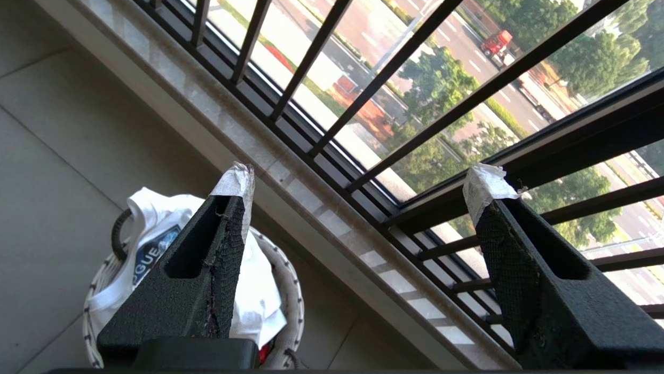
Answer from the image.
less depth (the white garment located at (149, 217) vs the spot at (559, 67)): the spot at (559, 67)
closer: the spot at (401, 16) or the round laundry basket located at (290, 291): the spot at (401, 16)
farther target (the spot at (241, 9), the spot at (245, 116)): the spot at (245, 116)
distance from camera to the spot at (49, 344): 68 cm
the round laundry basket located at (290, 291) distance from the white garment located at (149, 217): 27 cm
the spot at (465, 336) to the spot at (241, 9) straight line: 83 cm
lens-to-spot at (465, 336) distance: 80 cm
